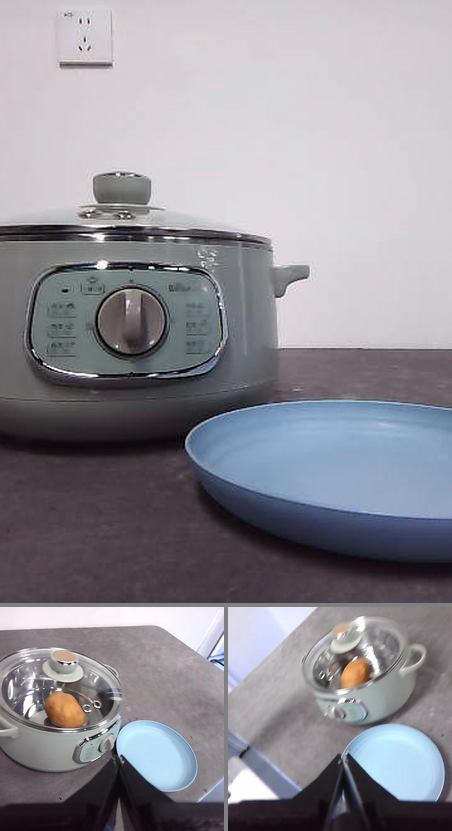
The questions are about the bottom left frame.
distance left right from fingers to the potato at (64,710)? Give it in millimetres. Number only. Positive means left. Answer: 101
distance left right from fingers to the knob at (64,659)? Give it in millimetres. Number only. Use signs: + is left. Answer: 89
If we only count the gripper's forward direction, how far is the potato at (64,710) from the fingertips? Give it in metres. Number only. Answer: 0.262
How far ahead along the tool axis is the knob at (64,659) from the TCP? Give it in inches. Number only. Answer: 9.9
